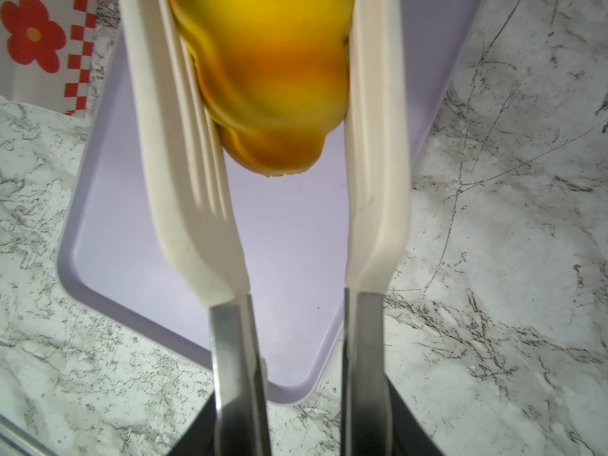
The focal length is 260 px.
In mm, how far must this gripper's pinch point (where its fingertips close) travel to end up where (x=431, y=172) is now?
180

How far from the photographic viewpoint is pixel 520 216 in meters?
0.21

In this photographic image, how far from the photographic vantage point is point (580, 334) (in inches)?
8.25

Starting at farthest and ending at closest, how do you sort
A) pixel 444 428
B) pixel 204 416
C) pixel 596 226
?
pixel 444 428, pixel 596 226, pixel 204 416

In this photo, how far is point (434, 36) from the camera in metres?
0.20

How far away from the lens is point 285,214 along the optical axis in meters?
0.23

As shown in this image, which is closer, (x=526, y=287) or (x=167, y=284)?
(x=526, y=287)

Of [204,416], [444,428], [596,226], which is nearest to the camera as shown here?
[204,416]

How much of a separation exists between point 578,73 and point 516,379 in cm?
23.6

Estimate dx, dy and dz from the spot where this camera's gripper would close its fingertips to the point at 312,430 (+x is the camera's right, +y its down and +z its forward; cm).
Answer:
(0.6, 13.2, 15.2)

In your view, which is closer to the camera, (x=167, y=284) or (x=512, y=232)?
(x=512, y=232)

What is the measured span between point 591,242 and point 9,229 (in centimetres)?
53.9

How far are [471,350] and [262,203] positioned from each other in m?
0.22

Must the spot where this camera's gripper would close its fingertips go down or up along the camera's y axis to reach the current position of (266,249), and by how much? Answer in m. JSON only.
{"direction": "up", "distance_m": 0.030}

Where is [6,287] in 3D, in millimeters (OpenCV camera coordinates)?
(-312, 58, 276)

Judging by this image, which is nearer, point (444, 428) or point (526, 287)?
point (526, 287)

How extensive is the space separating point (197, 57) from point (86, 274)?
11.22 inches

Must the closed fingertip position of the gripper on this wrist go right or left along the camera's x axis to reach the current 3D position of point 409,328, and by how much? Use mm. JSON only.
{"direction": "right", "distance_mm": 91}

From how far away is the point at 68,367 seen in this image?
0.905 ft

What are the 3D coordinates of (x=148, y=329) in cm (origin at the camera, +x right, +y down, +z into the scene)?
(-15.0, 9.1, 25.3)

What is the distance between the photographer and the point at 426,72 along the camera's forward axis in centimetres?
20.1

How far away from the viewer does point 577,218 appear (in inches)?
7.90

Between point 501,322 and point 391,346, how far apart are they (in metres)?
0.09

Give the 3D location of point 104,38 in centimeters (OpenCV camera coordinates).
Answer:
(-18.5, -16.4, 23.5)

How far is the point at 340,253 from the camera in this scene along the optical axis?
22.4 centimetres

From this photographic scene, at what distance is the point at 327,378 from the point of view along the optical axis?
0.24 metres

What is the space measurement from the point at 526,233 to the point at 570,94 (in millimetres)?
104
